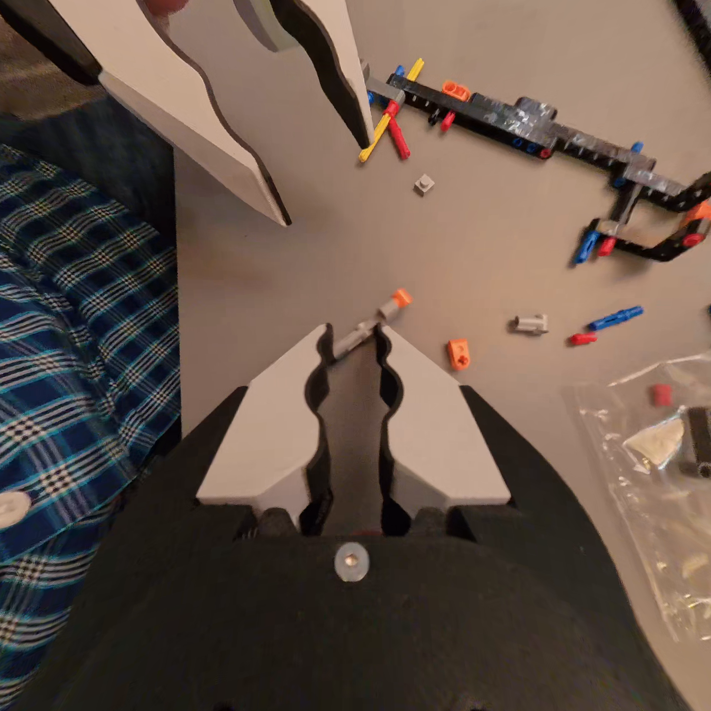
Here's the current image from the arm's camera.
the point at (x=708, y=394) vs the point at (x=282, y=70) nearer: point at (x=708, y=394)
distance camera to the point at (x=643, y=290) (cm): 15.1
point-to-point distance the point at (x=306, y=269)–the point at (x=708, y=394) (cm): 20.7
true distance the point at (x=708, y=547) to the point at (x=643, y=290) (cm): 12.0
